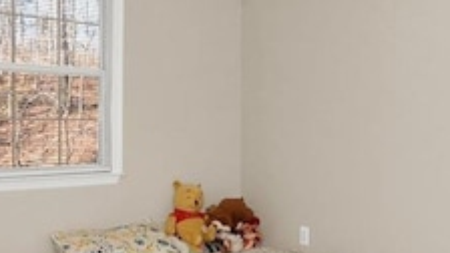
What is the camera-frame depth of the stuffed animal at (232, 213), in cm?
433.2
